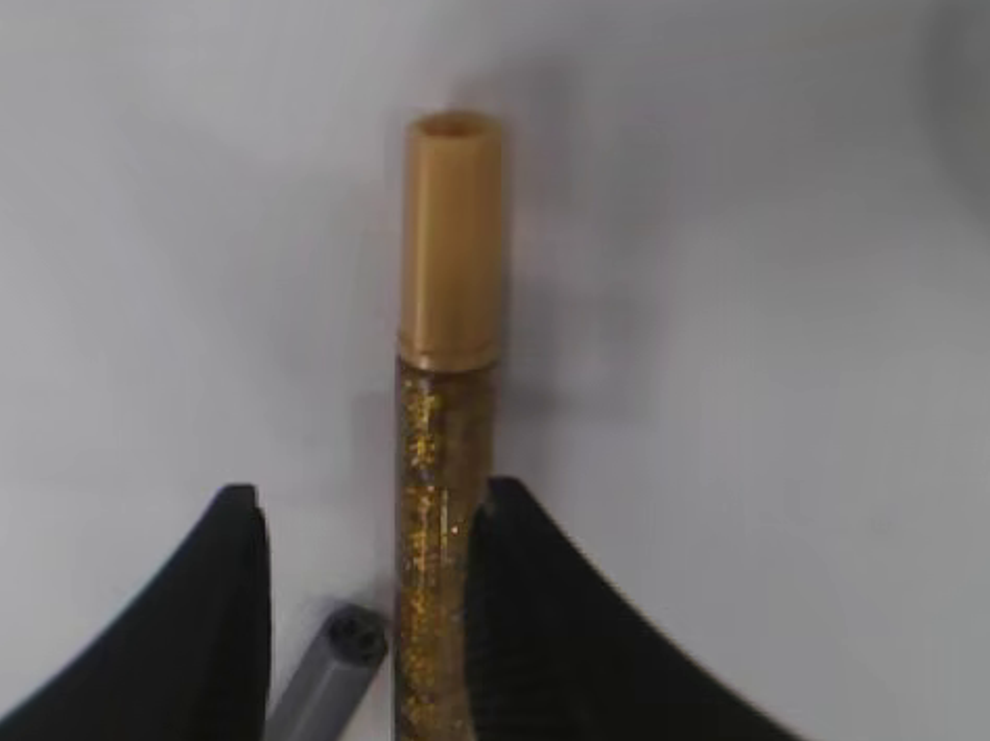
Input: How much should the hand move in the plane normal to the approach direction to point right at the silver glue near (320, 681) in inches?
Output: 0.3in left and 2.1in down
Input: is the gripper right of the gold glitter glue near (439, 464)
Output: no
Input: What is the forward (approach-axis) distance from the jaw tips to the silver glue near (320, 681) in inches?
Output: 1.0in
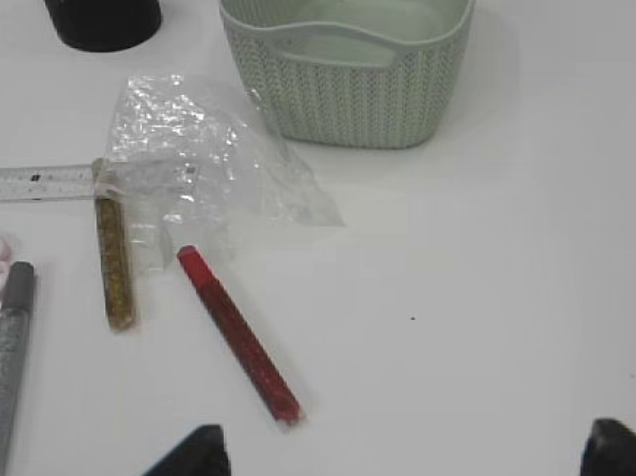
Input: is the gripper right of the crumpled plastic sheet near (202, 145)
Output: yes
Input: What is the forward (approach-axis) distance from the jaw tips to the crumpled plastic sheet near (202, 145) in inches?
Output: 15.1in
